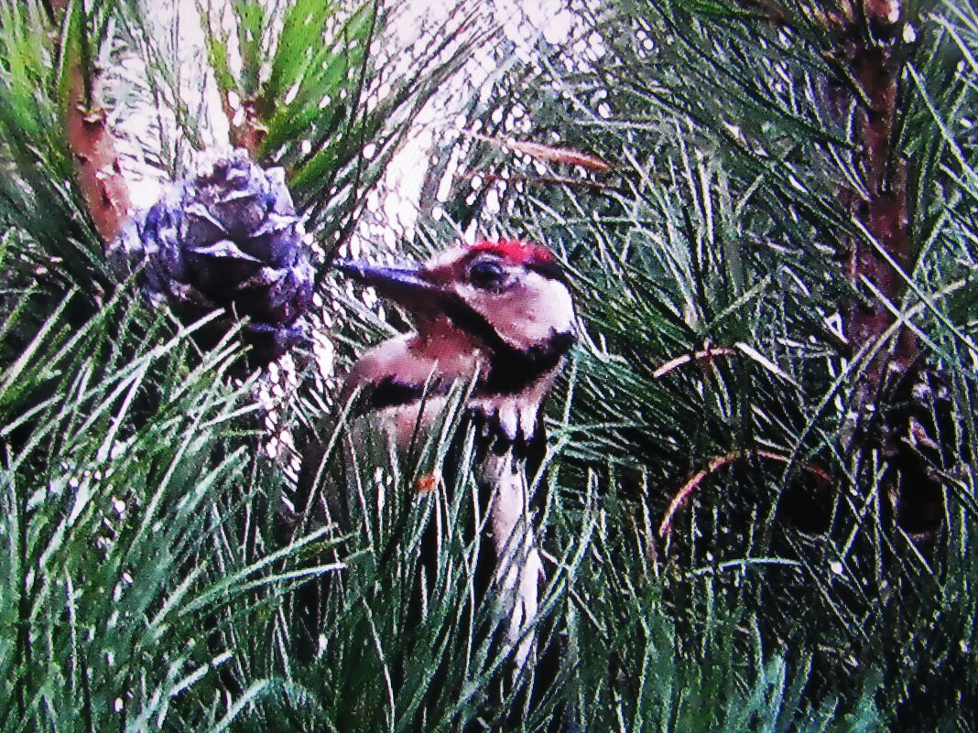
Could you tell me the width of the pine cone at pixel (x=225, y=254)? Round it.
The pine cone at pixel (x=225, y=254): about 5 cm.

